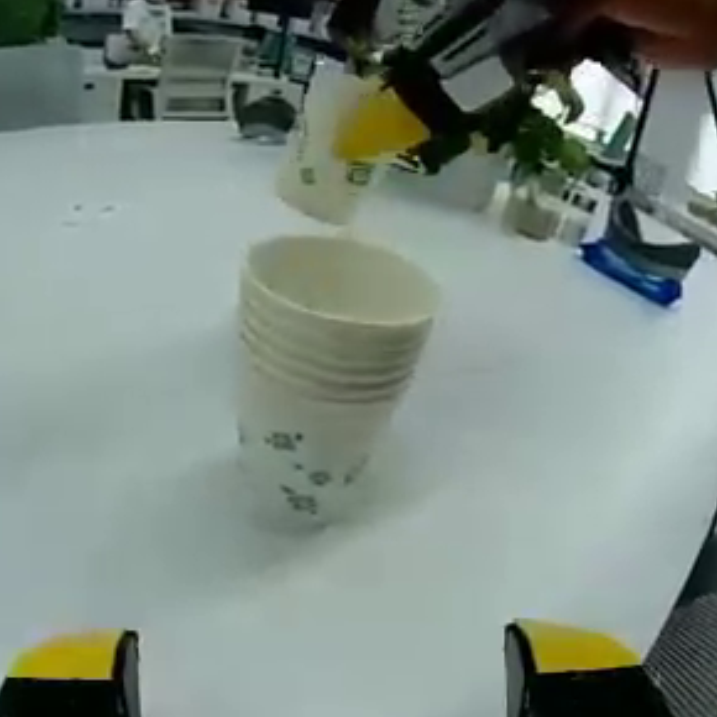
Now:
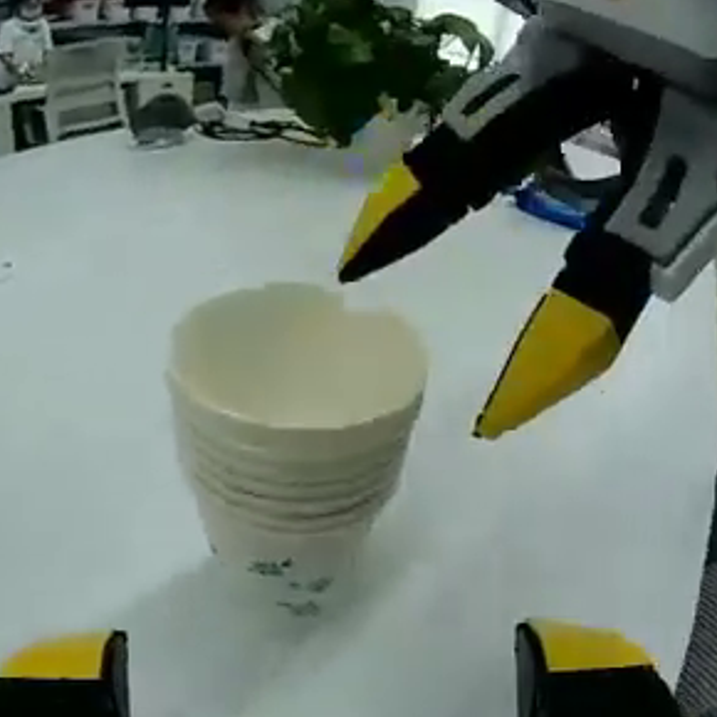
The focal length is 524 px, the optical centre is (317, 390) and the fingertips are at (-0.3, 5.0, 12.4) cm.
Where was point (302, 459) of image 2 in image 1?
[330, 339]
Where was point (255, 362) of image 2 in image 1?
[312, 269]
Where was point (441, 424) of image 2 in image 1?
[457, 402]
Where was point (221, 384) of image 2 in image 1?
[281, 275]
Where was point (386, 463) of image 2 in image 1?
[393, 360]
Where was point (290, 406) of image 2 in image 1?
[328, 305]
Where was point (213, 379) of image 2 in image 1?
[276, 271]
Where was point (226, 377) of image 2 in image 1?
[286, 272]
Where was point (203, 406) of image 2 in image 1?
[264, 284]
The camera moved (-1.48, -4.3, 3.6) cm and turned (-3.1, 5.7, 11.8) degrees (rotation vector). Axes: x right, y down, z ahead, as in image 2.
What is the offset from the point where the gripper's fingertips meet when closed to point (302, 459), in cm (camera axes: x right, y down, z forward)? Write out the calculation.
In image 1: (330, 339)
Lens distortion: small
With the camera's turn undone = (330, 339) rotated by (3.1, -5.7, -11.8) degrees = (264, 314)
Shift in y = 314 − 459 = -145 px
Pixels from centre = 314 − 390 = -76 px
Depth = (focal length × move down − pixels from centre × move ahead) ÷ shift = (524 × (-4.3) − (-76) × 3.6) ÷ (-145) = (-2253.2 − (-273.6)) ÷ (-145) = -1979.6 ÷ (-145) = 13.7 cm
Right of the camera = (x − centre x) × depth ÷ focal length = (302 − 317) × 13.7 ÷ 524 = -0.4 cm
Down from the camera = (y − centre y) × depth ÷ focal length = (459 − 390) × 13.7 ÷ 524 = 1.8 cm
Offset = (right, down, depth) − fingertips = (-0.4, 1.8, 13.7) − (-0.3, 5.0, 12.4) = (-0.1, -3.2, 1.3) cm
If I closed now, would that point be between the fingertips? no
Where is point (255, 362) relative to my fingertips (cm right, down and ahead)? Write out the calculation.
In image 1: (312, 269)
Lens distortion: small
With the camera's turn undone = (312, 269) rotated by (3.1, -5.7, -11.8) degrees = (231, 247)
Shift in y = 247 − 362 = -115 px
Pixels from centre = 247 − 390 = -143 px
Depth = (focal length × move down − pixels from centre × move ahead) ÷ shift = (524 × (-4.3) − (-143) × 3.6) ÷ (-115) = (-2253.2 − (-514.8)) ÷ (-115) = -1738.4 ÷ (-115) = 15.1 cm
Right of the camera = (x − centre x) × depth ÷ focal length = (255 − 317) × 15.1 ÷ 524 = -1.8 cm
Down from the camera = (y − centre y) × depth ÷ focal length = (362 − 390) × 15.1 ÷ 524 = -0.8 cm
Offset = (right, down, depth) − fingertips = (-1.8, -0.8, 15.1) − (-0.3, 5.0, 12.4) = (-1.5, -5.8, 2.7) cm
If I closed now, would that point be between the fingertips? no
